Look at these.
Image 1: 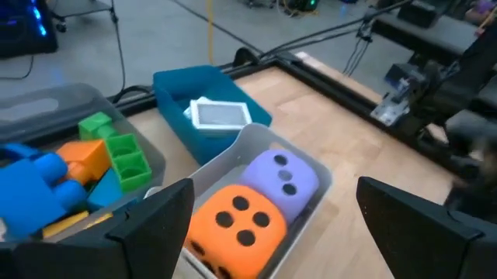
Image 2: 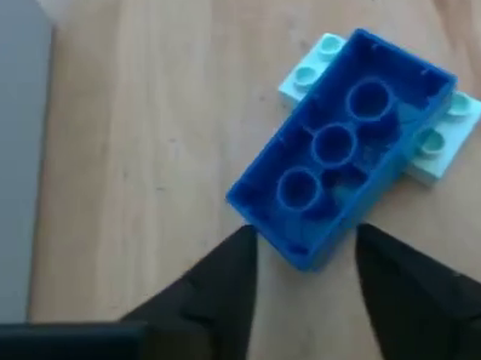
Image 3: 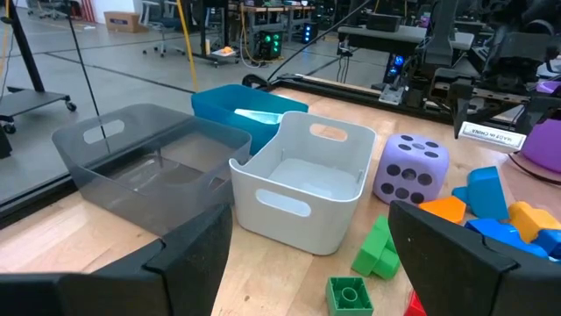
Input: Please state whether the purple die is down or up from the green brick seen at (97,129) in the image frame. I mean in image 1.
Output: down
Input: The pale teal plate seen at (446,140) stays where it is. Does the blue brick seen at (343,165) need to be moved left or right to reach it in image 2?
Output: right
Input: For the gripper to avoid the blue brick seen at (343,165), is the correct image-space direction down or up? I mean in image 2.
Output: down
